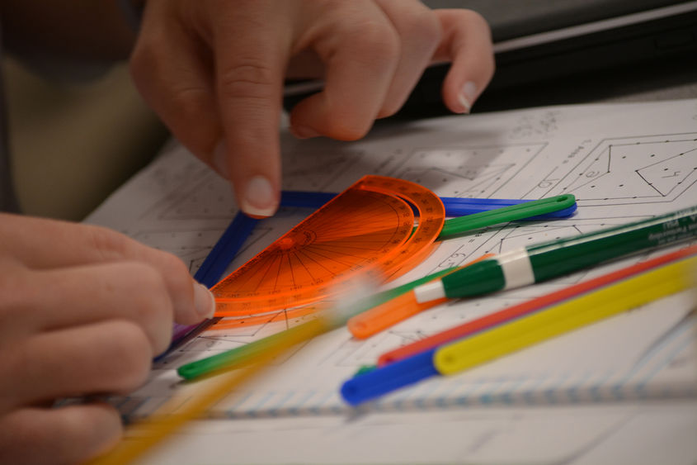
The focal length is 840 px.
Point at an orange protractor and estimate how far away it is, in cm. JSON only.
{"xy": [336, 247], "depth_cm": 27.1}
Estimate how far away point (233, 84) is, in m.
0.269
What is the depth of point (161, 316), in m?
0.221
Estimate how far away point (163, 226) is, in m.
0.327
